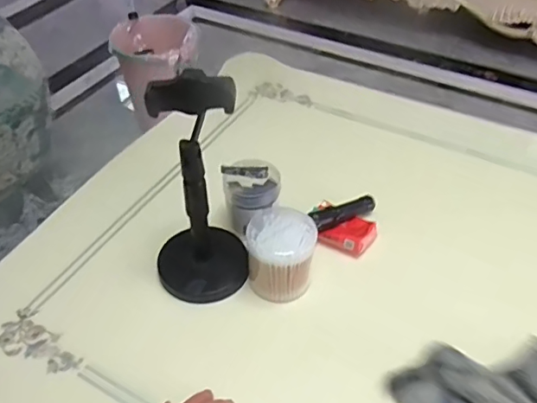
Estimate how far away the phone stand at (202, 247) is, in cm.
53.4
